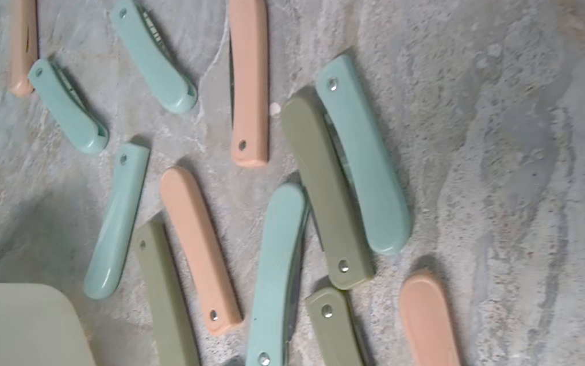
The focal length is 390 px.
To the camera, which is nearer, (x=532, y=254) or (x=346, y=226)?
(x=532, y=254)

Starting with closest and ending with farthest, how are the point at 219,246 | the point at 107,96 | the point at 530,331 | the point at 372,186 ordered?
the point at 530,331
the point at 372,186
the point at 219,246
the point at 107,96

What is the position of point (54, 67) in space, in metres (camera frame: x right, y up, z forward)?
(-0.165, 0.076, 0.336)

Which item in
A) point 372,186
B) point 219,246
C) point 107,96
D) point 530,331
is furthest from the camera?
point 107,96

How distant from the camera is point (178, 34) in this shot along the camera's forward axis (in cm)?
27.4

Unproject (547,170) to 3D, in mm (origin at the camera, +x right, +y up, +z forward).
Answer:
(109, 6, 147)

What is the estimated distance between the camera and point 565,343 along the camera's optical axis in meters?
0.14

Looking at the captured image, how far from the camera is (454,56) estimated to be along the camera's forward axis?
17.6 cm

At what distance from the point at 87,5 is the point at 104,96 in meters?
0.07

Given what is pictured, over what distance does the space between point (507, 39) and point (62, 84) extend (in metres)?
0.30

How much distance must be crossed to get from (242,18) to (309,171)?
9.6 cm

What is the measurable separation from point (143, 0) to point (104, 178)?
0.369ft

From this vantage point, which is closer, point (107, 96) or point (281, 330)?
point (281, 330)

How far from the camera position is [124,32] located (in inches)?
11.69

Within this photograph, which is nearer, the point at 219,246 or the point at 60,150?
the point at 219,246

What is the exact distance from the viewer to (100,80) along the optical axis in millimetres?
309

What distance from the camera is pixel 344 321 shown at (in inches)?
7.11

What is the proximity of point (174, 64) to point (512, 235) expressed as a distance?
221 millimetres

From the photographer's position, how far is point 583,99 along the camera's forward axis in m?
0.14

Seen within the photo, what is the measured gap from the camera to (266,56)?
232mm

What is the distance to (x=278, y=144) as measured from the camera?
222 mm

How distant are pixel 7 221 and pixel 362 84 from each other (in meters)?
0.29

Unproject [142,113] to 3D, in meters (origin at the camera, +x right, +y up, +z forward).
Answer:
(-0.091, 0.040, 0.283)
